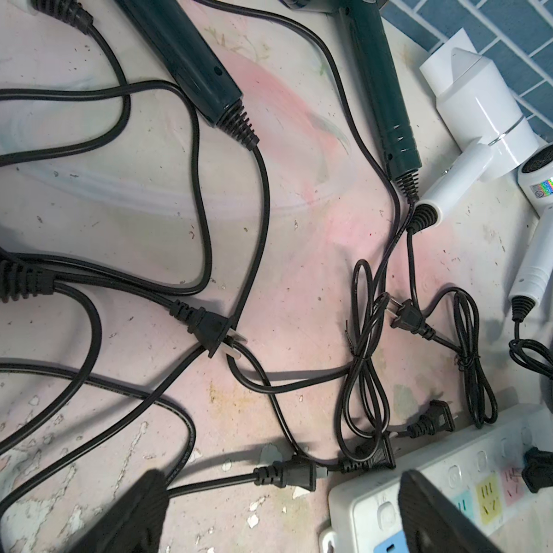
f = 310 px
Q: in the end effector's frame, how should the end effector translate to align with the loose plug @ (290, 474)?
0.004 m right, then 0.102 m down.
how far ahead of the gripper tips is the loose plug @ (290, 474) along its axis
0.071 m.
